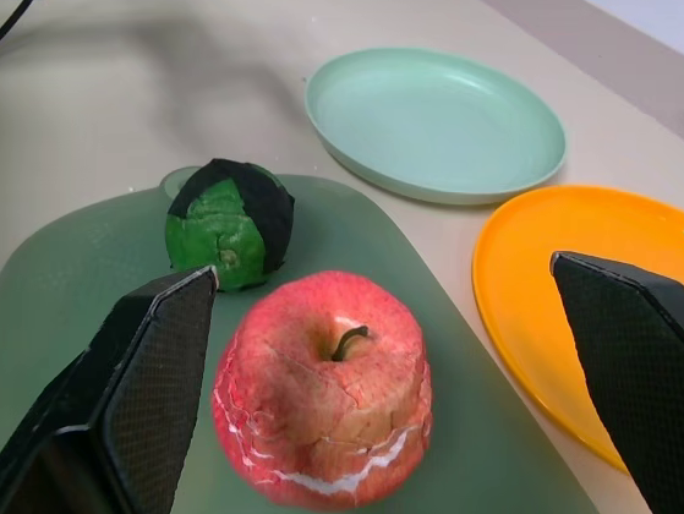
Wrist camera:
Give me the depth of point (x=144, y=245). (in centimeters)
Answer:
approx. 25.8 centimeters
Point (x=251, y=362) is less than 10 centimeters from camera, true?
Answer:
no
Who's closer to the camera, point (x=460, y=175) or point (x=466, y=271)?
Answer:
point (x=466, y=271)
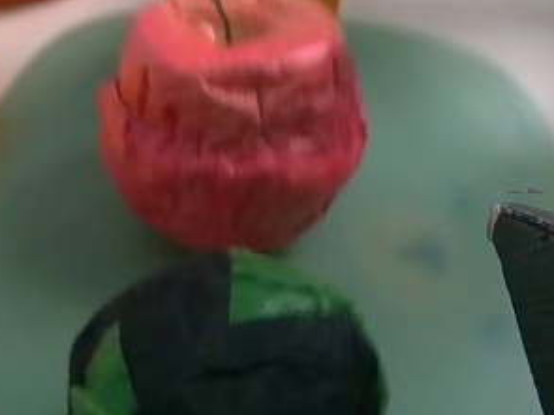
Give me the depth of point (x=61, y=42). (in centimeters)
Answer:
approx. 31.4 centimeters
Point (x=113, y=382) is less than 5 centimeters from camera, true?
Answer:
no
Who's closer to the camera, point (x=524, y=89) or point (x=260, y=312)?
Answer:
point (x=260, y=312)
